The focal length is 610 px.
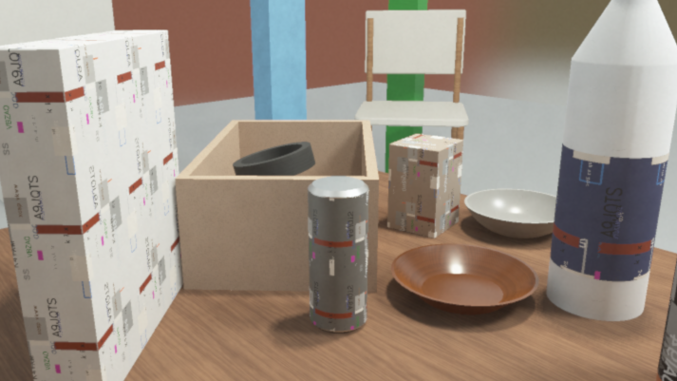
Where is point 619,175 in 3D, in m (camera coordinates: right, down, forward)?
(0.241, -0.013, 0.530)

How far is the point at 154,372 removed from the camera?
48.6 cm

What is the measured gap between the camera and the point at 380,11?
2.602 m

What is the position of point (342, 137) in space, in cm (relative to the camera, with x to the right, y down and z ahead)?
(0.5, -7.6, 86.9)

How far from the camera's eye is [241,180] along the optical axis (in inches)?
23.19

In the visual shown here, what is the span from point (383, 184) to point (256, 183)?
1.372 feet

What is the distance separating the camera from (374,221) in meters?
0.599

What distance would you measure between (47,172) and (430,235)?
0.488 m

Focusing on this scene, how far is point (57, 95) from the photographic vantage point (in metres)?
0.371

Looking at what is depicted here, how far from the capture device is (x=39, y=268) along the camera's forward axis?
40.8 cm

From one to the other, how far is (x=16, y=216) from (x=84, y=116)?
8.1 centimetres

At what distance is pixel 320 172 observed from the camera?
0.886m

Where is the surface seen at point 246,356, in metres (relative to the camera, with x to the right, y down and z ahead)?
(-0.078, 0.140, 0.509)

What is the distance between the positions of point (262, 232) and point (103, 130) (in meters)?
0.216

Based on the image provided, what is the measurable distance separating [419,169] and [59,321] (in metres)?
0.457

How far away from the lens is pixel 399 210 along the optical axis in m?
0.780

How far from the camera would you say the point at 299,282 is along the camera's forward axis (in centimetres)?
62.1

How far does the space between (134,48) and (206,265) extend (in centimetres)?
23.5
